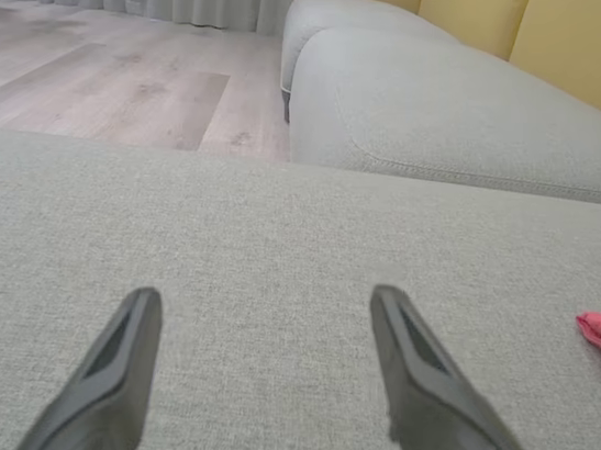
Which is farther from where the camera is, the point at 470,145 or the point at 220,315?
the point at 470,145

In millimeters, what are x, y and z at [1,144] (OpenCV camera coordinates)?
(-246, -67, 429)

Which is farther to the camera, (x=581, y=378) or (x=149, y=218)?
(x=149, y=218)

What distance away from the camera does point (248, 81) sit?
2.36 metres

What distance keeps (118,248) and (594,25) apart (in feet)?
4.27

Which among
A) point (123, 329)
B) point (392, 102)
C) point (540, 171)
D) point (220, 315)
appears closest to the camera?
point (123, 329)

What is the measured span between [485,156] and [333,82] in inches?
15.20

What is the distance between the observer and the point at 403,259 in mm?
329

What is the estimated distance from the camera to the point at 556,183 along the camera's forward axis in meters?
0.68

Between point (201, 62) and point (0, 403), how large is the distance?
2520 millimetres

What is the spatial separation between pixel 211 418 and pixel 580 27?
1.41 m

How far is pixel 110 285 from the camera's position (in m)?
0.26

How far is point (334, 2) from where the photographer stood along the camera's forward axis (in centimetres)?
229.6

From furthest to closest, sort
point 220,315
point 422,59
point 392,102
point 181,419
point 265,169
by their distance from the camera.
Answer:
point 422,59 > point 392,102 > point 265,169 > point 220,315 > point 181,419

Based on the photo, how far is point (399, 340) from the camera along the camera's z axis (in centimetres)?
9.1

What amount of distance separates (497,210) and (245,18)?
3.47 metres

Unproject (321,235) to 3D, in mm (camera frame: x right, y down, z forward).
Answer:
(13, 7, 341)

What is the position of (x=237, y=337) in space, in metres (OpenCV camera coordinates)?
(-0.029, 0.052, 0.245)

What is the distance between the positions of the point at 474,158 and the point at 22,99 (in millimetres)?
1505

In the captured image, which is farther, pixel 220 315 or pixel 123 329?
pixel 220 315

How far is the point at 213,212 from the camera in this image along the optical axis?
1.147 feet

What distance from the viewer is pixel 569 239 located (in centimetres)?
39.0

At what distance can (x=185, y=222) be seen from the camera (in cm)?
33.3
